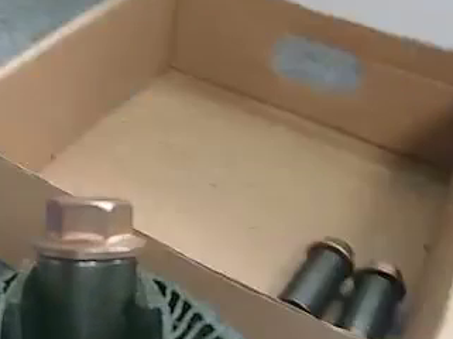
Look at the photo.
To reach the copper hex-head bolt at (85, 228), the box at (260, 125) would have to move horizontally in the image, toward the left.
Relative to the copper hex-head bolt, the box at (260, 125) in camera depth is farther.
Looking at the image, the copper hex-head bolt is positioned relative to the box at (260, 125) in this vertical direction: down.
